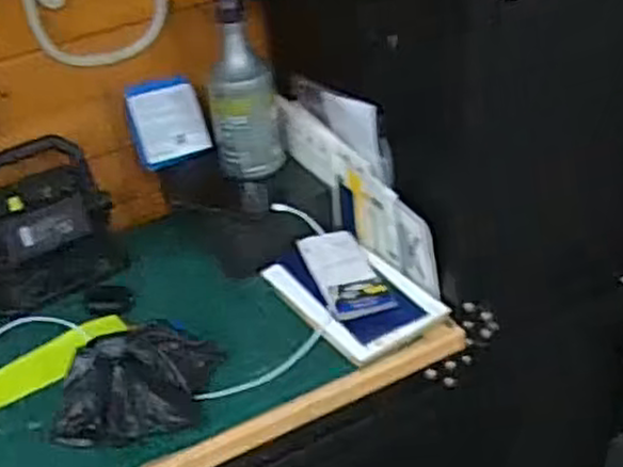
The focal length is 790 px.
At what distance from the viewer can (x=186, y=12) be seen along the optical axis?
1120 millimetres

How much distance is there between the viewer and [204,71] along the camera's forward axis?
45.61 inches

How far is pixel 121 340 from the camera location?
0.90 metres

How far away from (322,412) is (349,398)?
3.7cm

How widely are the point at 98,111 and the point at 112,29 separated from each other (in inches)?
4.64

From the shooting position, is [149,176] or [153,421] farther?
[149,176]

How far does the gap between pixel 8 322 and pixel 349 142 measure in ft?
1.66

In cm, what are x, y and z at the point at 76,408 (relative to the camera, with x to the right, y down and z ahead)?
(-25.9, 19.3, 85.0)

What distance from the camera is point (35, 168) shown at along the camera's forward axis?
1.04 meters

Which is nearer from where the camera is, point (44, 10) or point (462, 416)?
point (44, 10)

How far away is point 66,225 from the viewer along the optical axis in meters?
1.04

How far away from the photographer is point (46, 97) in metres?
1.09

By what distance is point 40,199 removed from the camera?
102.8 centimetres

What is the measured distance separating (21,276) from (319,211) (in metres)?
0.41

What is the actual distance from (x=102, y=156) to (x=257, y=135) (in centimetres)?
25.5

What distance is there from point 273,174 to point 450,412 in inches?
18.73

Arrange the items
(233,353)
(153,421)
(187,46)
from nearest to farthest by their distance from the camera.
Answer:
(153,421)
(233,353)
(187,46)

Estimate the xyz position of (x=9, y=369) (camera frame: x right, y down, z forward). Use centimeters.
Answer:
(-37.1, 16.6, 94.7)

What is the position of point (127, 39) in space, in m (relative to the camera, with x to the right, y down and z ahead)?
(-0.259, -0.271, 1.112)

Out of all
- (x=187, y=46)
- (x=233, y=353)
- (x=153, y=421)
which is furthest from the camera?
(x=187, y=46)

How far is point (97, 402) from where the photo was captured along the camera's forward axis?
2.847 feet

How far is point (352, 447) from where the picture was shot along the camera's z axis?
1.21 metres

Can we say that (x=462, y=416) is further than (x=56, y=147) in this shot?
Yes
